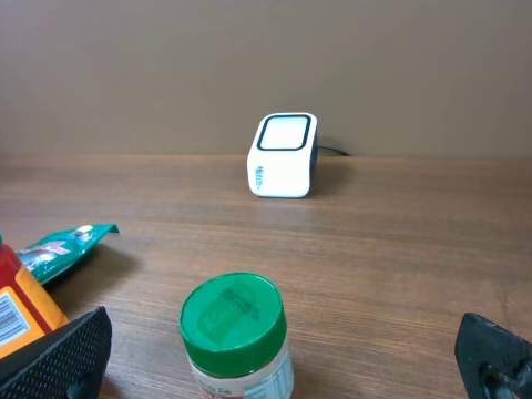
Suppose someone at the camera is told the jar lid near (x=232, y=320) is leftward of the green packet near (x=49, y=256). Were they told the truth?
no
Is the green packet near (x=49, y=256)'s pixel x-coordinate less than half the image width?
yes
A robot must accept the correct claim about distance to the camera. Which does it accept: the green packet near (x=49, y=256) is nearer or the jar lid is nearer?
the jar lid is nearer
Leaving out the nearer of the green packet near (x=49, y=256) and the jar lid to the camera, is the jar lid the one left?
no
